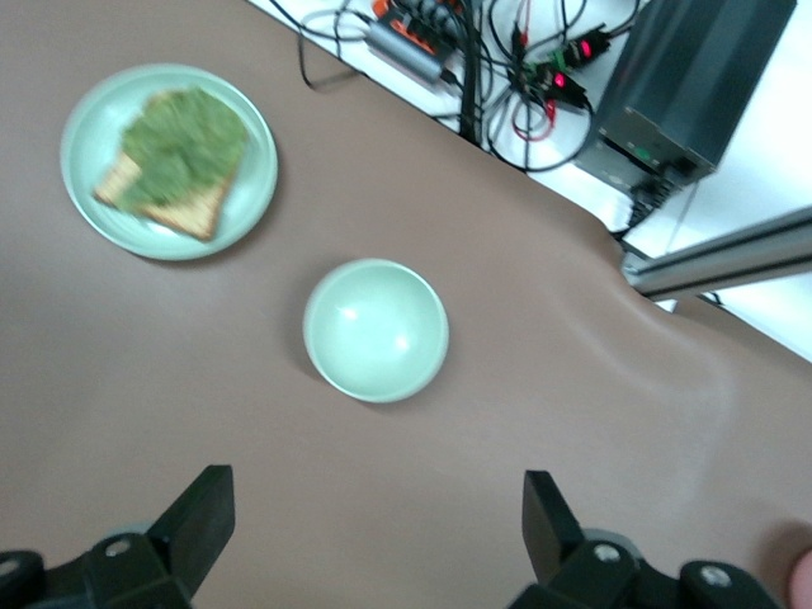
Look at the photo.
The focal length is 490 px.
**Question:** Is the green bowl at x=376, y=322 still farther away than 840 millimetres along the line the tool tip is pointing? (yes/no)
**Answer:** no

**Question:** To aim straight at the green bowl, how far up or down in the tool frame should the gripper travel? Use mm. Positive means up.
**Answer:** +18

**Question:** Align with the green bowl: left or right?
**Answer:** left

